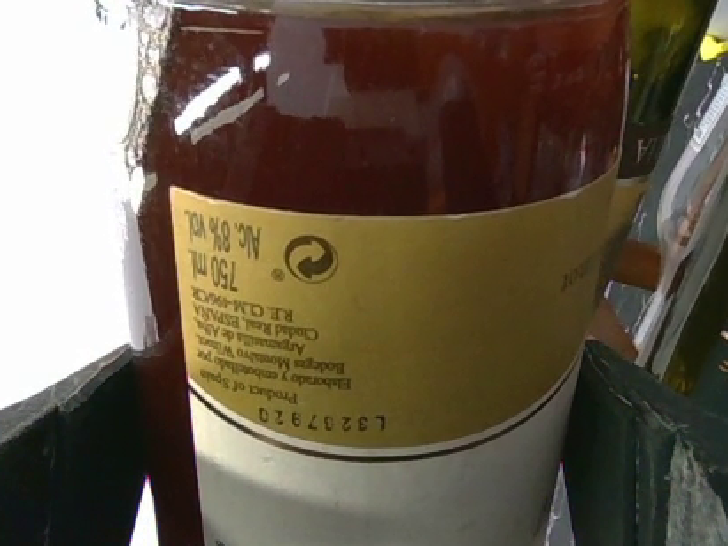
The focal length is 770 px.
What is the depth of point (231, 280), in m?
0.086
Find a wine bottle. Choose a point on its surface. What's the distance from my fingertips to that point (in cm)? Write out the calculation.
Where the fingertips would meet: pixel (362, 358), depth: about 14.9 cm
Wine bottle: pixel (372, 139), depth: about 7.8 cm
Forward = object depth - fingertip depth = 7.8 - 14.9 = -7.1 cm
Right of the fingertips: about 0.5 cm
Down from the fingertips: about -3.0 cm
Distance = sqrt(forward^2 + right^2 + down^2) = sqrt((-7.1)^2 + 0.5^2 + (-3.0)^2) = 7.7 cm
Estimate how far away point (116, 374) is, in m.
0.122
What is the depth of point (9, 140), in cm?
61.9
